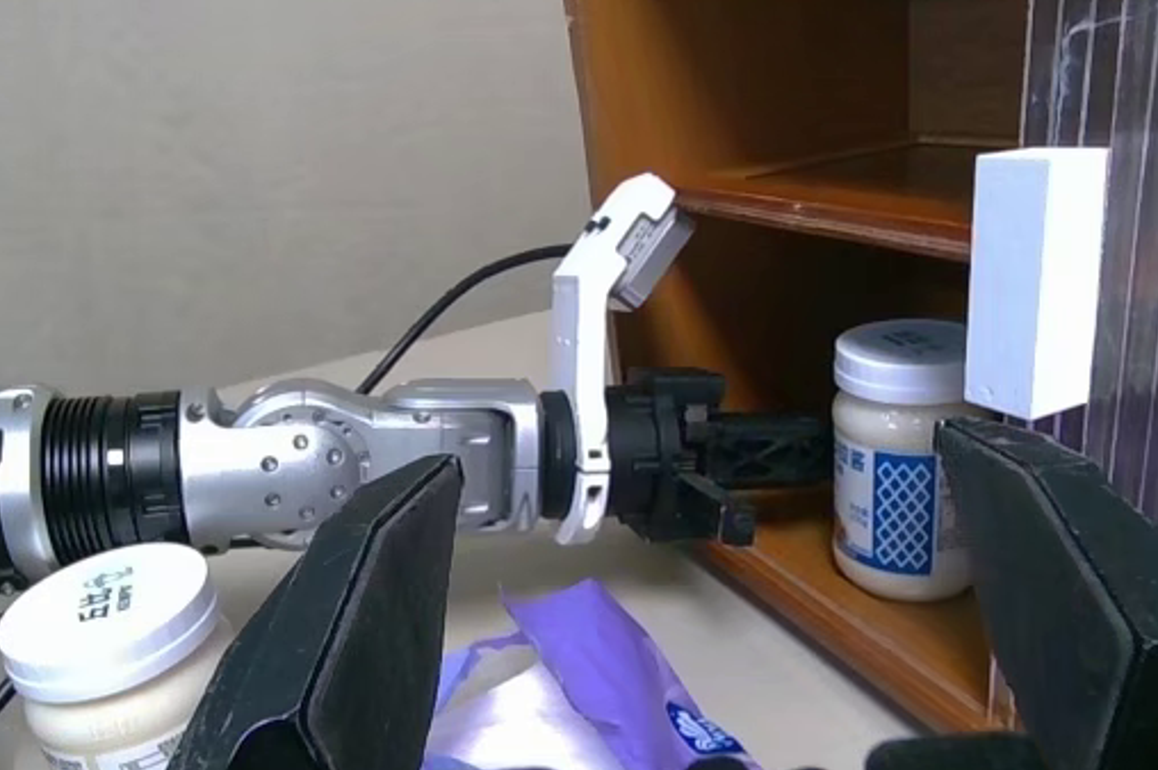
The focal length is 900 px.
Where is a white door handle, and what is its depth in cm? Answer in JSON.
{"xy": [1040, 281], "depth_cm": 18.6}
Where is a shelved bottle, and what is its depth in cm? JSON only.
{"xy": [899, 459], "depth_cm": 29.8}
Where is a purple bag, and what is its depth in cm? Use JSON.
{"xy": [573, 686], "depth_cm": 22.5}
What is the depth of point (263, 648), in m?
0.073
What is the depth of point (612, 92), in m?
0.358
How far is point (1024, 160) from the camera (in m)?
0.181
